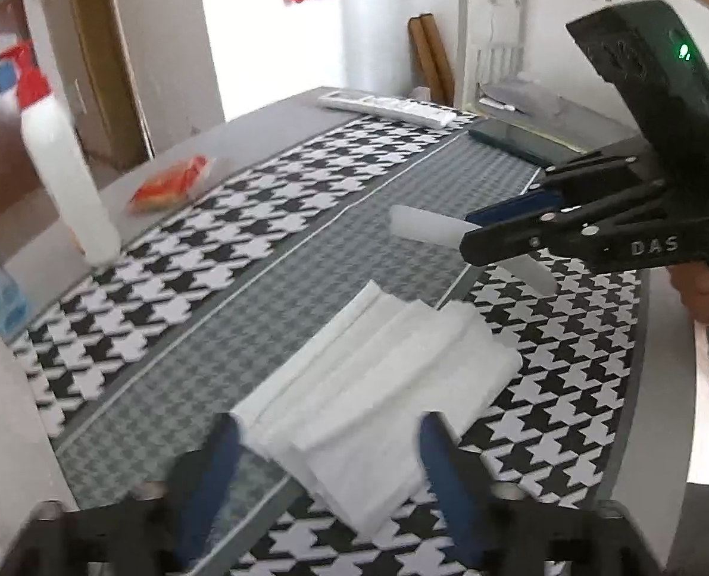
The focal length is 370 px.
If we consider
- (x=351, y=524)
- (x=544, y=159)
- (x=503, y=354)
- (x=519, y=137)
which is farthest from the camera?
(x=519, y=137)

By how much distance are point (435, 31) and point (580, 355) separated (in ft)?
7.964

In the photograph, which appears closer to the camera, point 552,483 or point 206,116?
point 552,483

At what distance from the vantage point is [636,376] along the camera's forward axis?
0.556 ft

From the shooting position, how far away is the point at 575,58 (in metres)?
1.497

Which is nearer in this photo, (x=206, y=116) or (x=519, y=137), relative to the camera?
(x=519, y=137)

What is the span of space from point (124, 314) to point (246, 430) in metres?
0.129

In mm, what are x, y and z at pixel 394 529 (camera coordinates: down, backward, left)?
(97, -124, -18)

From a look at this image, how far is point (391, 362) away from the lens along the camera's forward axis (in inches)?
6.78

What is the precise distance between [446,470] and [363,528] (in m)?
0.064

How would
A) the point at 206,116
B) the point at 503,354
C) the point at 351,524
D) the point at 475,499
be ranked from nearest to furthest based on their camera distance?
the point at 475,499
the point at 351,524
the point at 503,354
the point at 206,116

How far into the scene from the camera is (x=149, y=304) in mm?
217

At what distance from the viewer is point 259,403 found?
0.164m

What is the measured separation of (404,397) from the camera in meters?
0.160

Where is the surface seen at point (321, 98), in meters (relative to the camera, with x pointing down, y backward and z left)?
(-0.273, -0.474, 0.042)

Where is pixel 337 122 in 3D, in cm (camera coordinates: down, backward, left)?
(-21.2, -43.6, 1.8)

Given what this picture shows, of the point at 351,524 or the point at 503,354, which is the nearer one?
the point at 351,524

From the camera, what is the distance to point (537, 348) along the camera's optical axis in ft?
0.614

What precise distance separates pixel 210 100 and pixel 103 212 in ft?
4.065

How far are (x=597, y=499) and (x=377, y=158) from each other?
0.334m

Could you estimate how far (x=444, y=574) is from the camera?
4.28 inches

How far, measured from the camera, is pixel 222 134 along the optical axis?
43.1cm

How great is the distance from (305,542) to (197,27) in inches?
57.69
